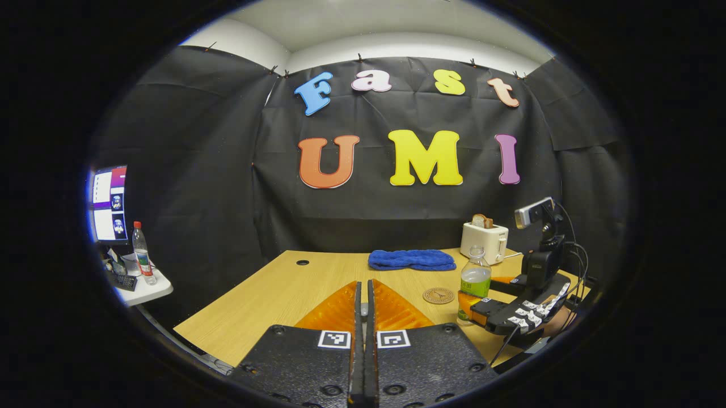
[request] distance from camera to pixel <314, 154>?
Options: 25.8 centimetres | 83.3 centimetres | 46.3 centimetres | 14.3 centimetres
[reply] 83.3 centimetres
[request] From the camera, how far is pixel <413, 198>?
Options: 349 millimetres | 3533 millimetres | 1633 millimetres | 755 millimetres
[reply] 755 millimetres
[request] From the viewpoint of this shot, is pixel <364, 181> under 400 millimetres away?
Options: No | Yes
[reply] No
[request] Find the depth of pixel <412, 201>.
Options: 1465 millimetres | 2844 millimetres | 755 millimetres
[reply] 755 millimetres
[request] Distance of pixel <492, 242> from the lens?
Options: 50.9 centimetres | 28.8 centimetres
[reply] 50.9 centimetres
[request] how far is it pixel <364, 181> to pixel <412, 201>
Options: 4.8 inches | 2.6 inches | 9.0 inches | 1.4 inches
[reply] 9.0 inches
